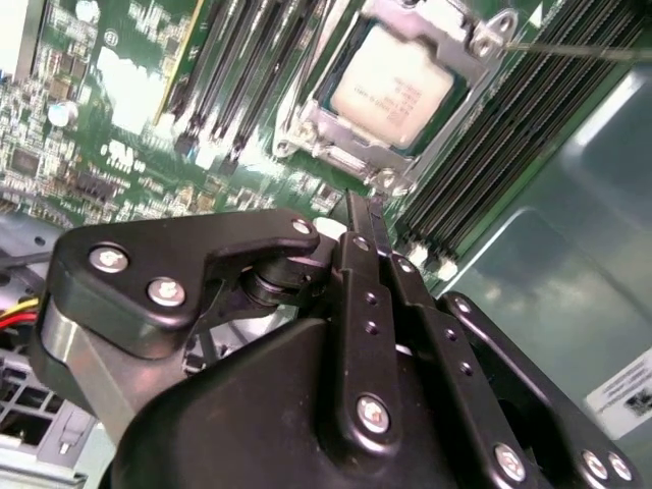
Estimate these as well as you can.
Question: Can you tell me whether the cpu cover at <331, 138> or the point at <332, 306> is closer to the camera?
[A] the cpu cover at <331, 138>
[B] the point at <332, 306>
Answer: B

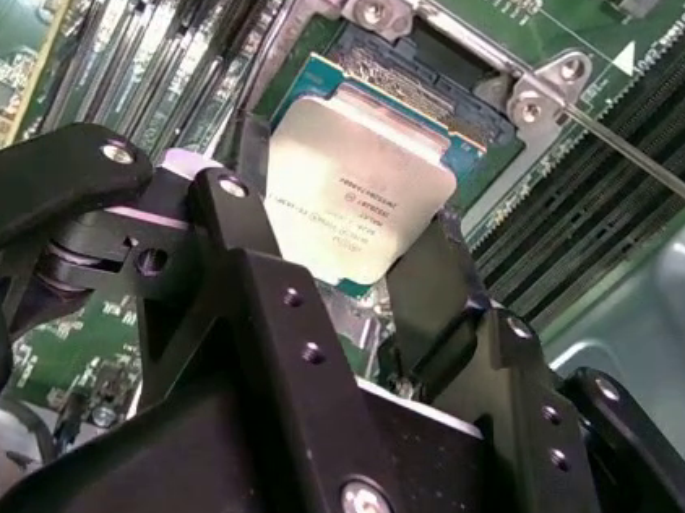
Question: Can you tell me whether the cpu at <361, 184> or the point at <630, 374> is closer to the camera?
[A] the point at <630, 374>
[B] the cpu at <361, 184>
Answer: B

